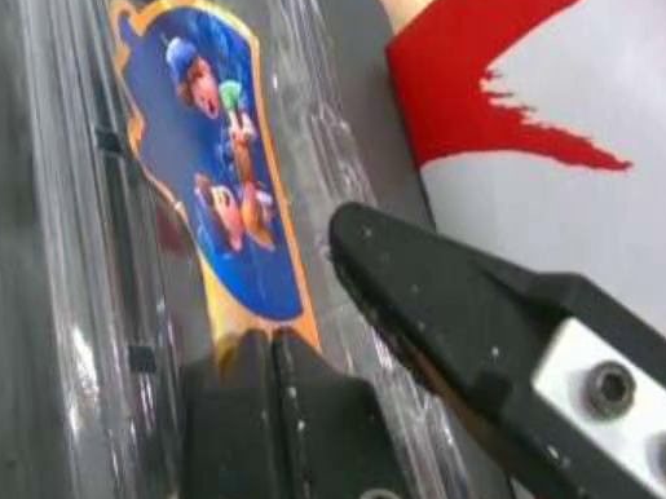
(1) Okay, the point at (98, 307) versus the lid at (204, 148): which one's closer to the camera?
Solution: The point at (98, 307) is closer to the camera.
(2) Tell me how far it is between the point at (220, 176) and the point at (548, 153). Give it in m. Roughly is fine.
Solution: The distance is about 0.19 meters.
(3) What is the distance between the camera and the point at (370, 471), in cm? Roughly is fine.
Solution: That's 10 centimeters.
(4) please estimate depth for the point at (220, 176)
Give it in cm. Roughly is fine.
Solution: 16 centimeters from the camera.
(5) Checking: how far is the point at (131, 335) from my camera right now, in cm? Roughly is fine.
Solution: It's 13 centimeters away.
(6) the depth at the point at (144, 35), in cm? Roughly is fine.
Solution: It's about 16 centimeters away.
